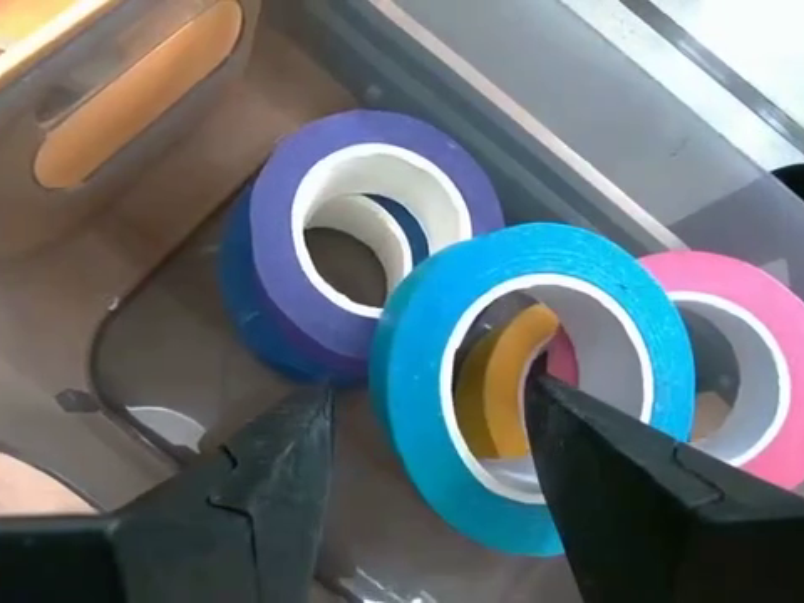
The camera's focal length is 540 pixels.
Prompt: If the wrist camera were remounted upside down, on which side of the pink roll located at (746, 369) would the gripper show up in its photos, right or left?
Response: right

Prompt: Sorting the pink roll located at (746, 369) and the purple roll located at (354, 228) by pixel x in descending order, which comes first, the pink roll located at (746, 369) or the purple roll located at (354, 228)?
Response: the pink roll

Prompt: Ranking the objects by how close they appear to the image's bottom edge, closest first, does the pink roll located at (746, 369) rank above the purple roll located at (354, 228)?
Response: yes

